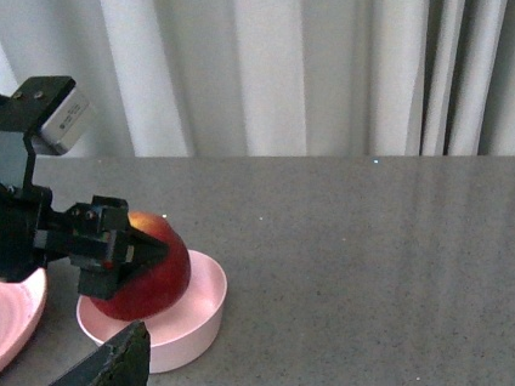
**How much space is there between your fingertips and the apple in mm?**
298

